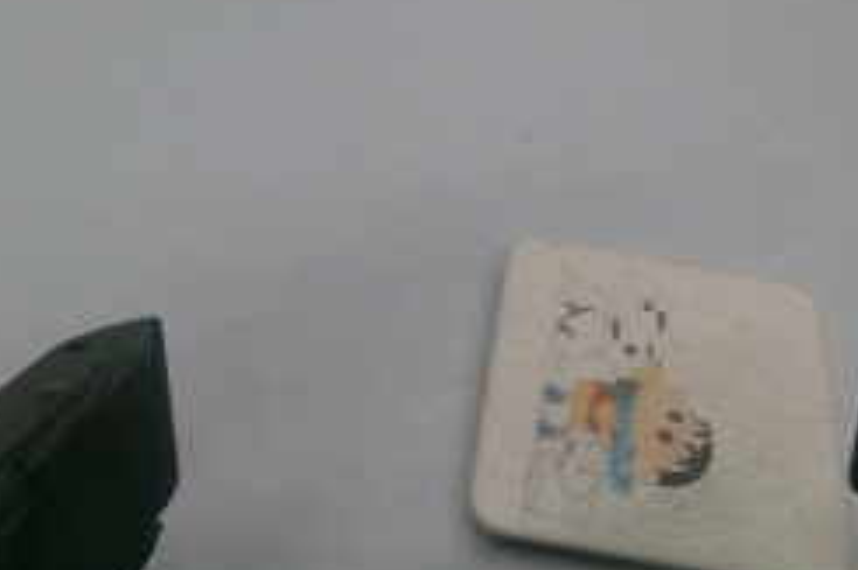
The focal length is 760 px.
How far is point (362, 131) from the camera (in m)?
0.17
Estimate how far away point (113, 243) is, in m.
0.14
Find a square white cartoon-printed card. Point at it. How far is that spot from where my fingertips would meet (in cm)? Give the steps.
Where the fingertips would meet: at (499, 389), depth ≈ 11.4 cm
Square white cartoon-printed card: at (660, 459), depth ≈ 12.1 cm
Ahead = object depth - fingertip depth = 12.1 - 11.4 = 0.7 cm
Right of the fingertips ≈ 2.6 cm
Down from the fingertips ≈ 1.2 cm
Total distance = sqrt(ahead^2 + right^2 + down^2) = sqrt(0.7^2 + 2.6^2 + 1.2^2) = 2.9 cm
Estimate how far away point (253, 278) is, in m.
0.14
